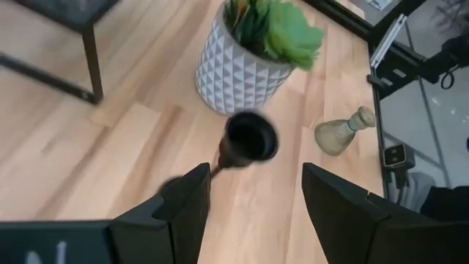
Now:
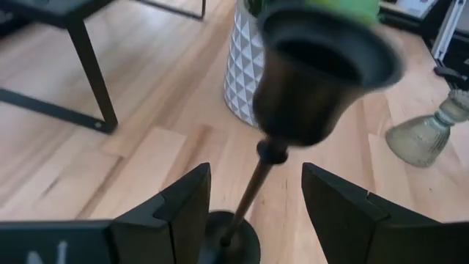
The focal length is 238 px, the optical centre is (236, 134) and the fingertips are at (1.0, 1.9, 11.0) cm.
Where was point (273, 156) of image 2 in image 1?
[226, 164]
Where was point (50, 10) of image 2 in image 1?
[72, 18]
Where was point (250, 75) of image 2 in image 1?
[220, 75]
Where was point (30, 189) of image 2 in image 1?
[30, 147]
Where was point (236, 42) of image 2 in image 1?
[212, 46]
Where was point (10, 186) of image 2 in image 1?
[13, 143]
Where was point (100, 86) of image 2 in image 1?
[95, 67]
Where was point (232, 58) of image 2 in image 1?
[207, 56]
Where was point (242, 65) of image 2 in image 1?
[214, 66]
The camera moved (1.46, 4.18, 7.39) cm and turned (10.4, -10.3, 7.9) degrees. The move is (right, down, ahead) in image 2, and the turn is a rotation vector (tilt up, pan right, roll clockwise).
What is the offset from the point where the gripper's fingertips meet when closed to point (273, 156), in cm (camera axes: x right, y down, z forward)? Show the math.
Match in image 1: (226, 164)
Lens distortion: small
Without the rotation = (226, 164) rotated by (-10.4, 10.3, -7.9) degrees = (277, 208)
Shift in y = 208 - 156 = 52 px
Pixels from centre = 208 - 134 = 74 px
Depth = (focal length × move down - pixels from centre × move ahead) / shift = (238 × 4.18 - 74 × 7.39) / 52 = (994.84 - 546.86) / 52 = 447.98 / 52 = 8.6 cm
Right of the camera = (x - centre x) × depth / focal length = (273 - 236) × 8.6 / 238 = 1.3 cm
Down from the camera = (y - centre y) × depth / focal length = (156 - 134) × 8.6 / 238 = 0.8 cm
From the fingertips = (right, down, depth) - fingertips = (1.3, 0.8, 8.6) - (1.0, 1.9, 11.0) = (0.3, -1.1, -2.4) cm
Between the fingers? no
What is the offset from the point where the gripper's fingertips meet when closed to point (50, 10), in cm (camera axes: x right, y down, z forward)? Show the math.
Match in image 1: (72, 18)
Lens distortion: small
Without the rotation = (72, 18) rotated by (-10.4, 10.3, -7.9) degrees = (127, 93)
Shift in y = 93 - 10 = 83 px
Pixels from centre = 93 - 134 = -41 px
Depth = (focal length × move down - pixels from centre × move ahead) / shift = (238 × 4.18 - (-41) × 7.39) / 83 = (994.84 - (-302.99)) / 83 = 1297.83 / 83 = 15.6 cm
Right of the camera ≈ -12.3 cm
Down from the camera ≈ -8.2 cm
From the fingertips = (right, down, depth) - fingertips = (-12.3, -8.2, 15.6) - (1.0, 1.9, 11.0) = (-13.3, -10.1, 4.6) cm
Between the fingers? no
